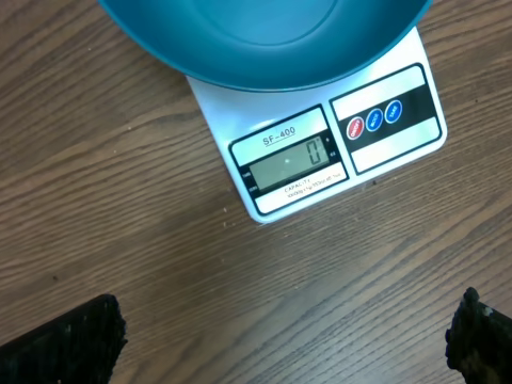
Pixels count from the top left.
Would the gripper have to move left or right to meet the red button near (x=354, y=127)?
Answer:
For the red button near (x=354, y=127), it's right.
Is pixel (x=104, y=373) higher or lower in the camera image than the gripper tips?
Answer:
In the camera image, pixel (x=104, y=373) appears lower than the gripper tips.
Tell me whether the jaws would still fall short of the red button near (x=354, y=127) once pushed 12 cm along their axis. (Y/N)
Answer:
Y.
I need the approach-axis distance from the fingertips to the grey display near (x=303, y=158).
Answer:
15.1 cm in the pointing direction.
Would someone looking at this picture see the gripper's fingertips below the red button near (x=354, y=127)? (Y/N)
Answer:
Y.
